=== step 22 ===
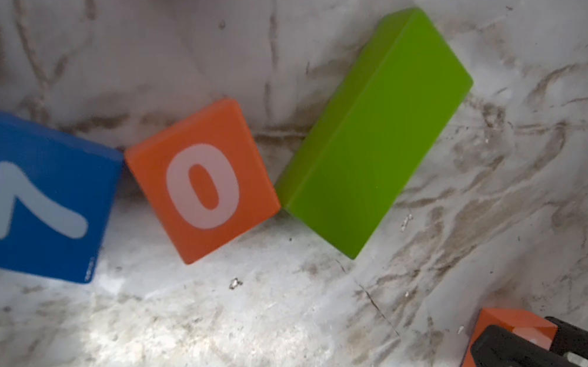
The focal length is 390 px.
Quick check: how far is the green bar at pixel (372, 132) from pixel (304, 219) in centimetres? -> 2.9 cm
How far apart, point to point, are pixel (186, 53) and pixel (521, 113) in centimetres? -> 12.1 cm
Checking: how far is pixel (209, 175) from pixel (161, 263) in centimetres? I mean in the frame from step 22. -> 3.3 cm
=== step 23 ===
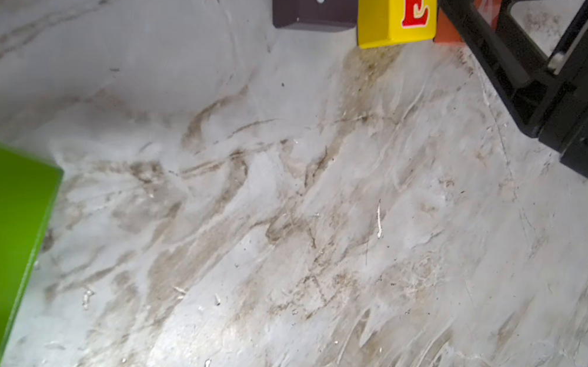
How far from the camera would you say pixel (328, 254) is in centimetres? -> 19.4 cm
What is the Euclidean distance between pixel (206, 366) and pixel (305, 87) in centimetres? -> 11.8 cm
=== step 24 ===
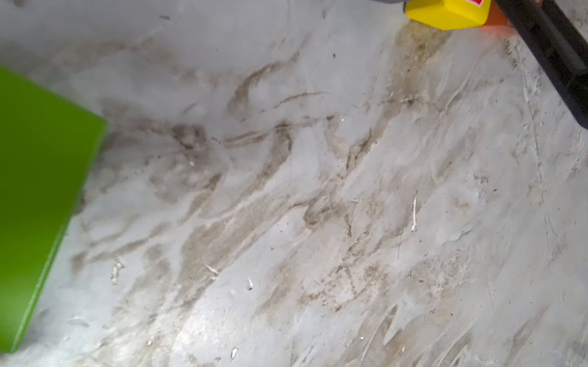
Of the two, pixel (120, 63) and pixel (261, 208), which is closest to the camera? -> Pixel (120, 63)
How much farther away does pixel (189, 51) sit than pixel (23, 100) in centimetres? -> 3.6 cm
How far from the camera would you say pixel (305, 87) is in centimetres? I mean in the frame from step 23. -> 17.1 cm
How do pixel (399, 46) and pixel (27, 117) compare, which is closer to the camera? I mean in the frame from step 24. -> Pixel (27, 117)
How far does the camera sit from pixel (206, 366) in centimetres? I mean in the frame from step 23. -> 16.0 cm
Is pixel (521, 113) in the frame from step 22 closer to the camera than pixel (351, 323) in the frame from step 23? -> Yes
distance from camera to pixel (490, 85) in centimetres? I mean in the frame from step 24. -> 22.0 cm
